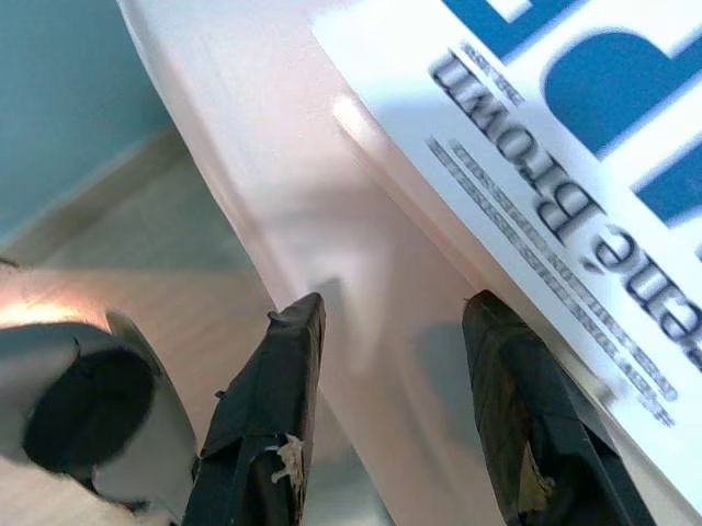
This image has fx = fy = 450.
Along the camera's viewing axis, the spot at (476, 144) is nine centimetres out.
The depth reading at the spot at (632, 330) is eight centimetres.
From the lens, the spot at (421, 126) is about ten centimetres away.
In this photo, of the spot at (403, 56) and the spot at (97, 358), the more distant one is the spot at (97, 358).
